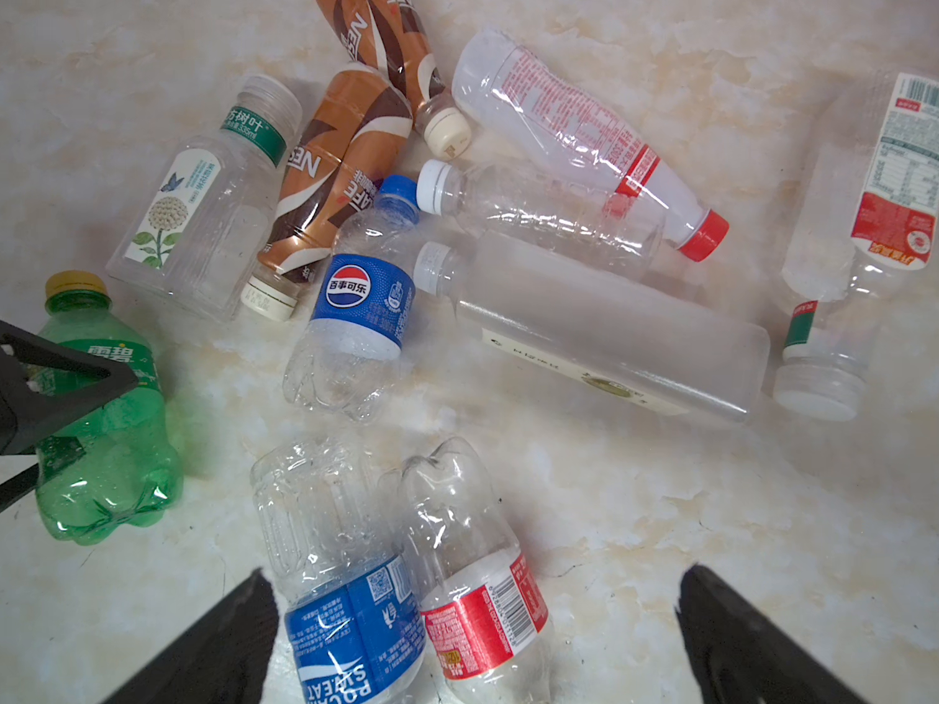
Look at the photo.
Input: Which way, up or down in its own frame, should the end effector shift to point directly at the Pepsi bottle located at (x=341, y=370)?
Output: Move the gripper down.
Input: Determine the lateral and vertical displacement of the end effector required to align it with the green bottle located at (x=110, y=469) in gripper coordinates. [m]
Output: You'd move 0.196 meters left and 0.067 meters down.
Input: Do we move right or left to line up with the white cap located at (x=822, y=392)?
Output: Right.
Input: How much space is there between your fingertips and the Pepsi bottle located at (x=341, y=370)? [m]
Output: I'd put it at 0.164 meters.
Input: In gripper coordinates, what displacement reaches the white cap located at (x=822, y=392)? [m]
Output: Move 0.195 meters right, 0.034 meters down and 0.134 meters forward.
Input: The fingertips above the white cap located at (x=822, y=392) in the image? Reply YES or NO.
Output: NO.
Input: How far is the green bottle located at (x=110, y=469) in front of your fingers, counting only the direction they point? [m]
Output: Around 0.116 meters forward.
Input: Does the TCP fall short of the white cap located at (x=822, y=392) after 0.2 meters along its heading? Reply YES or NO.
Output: NO
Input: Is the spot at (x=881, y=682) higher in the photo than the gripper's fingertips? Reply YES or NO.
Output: NO.
